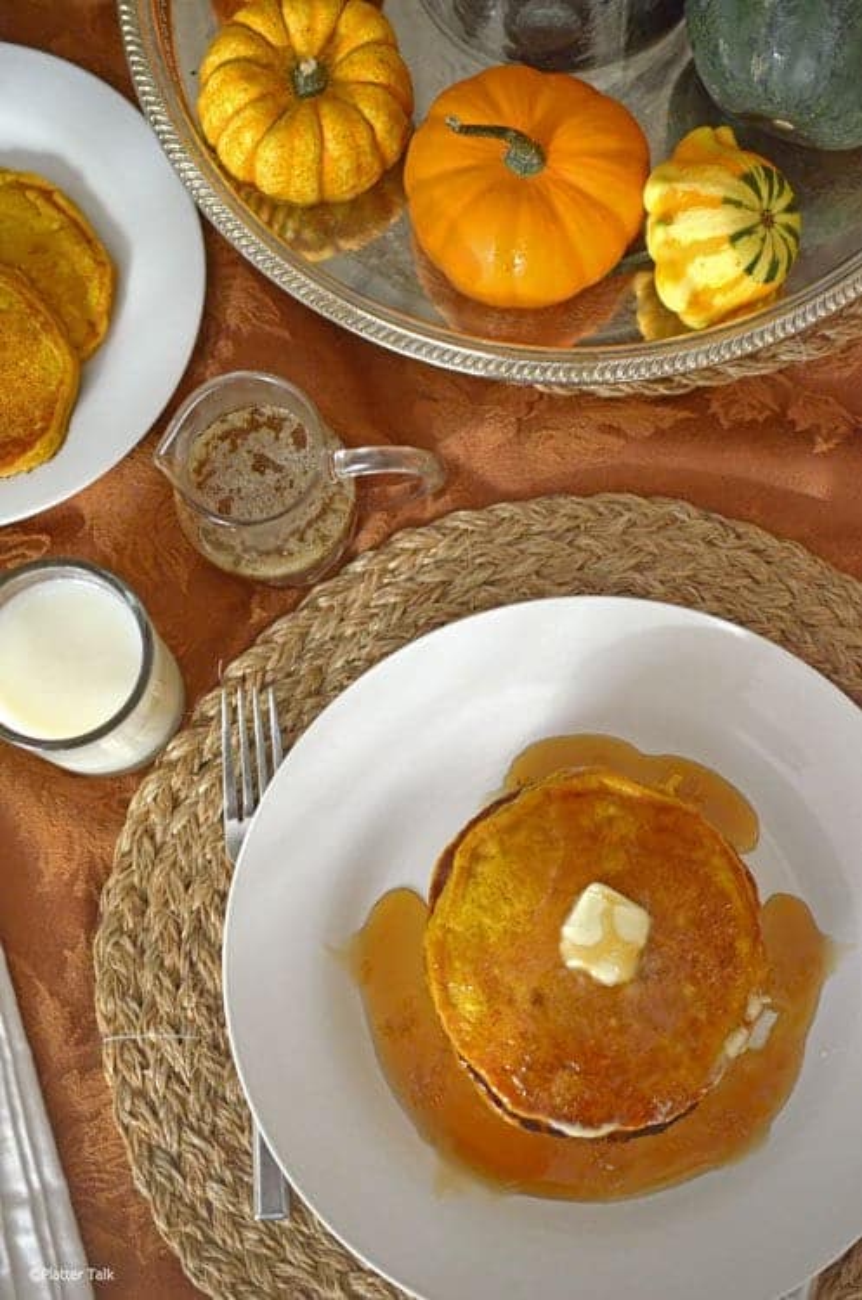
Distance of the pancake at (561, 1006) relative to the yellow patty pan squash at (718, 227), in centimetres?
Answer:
26 cm
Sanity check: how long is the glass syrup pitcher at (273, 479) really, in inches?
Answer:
4 in
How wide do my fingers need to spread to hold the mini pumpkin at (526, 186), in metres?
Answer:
0.08 m
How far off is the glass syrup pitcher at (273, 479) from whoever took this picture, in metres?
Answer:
0.80 m
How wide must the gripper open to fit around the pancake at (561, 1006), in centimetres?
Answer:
11 cm
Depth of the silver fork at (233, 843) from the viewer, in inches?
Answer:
30 in
